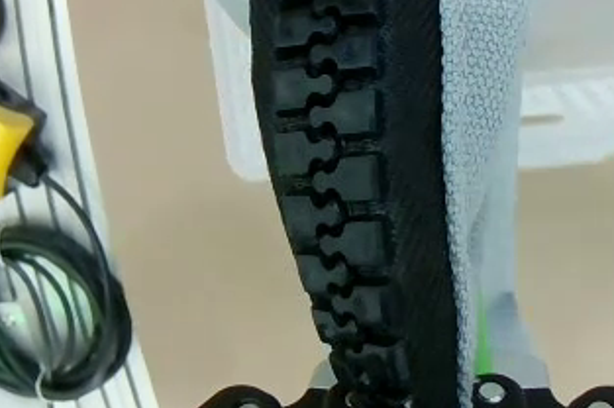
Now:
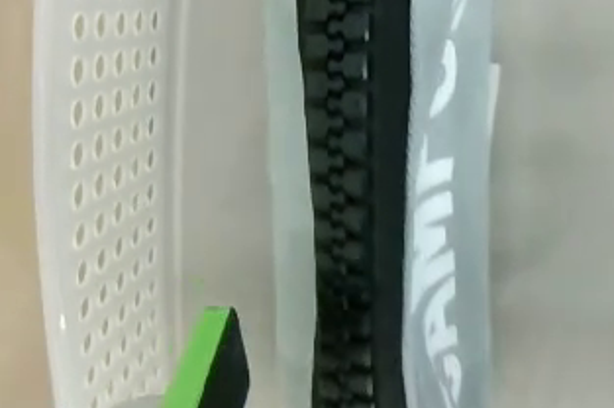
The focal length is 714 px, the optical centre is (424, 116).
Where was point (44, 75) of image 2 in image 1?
out of view
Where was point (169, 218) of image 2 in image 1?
out of view
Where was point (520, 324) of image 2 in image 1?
out of view
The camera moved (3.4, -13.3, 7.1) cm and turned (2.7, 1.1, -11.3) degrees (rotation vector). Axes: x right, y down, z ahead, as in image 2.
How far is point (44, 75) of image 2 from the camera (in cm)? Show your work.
Match in image 1: out of view, so can't triangulate
Depth ≈ 16.9 cm
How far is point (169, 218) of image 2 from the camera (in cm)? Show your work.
Match in image 1: out of view, so can't triangulate
Depth ≈ 25.0 cm
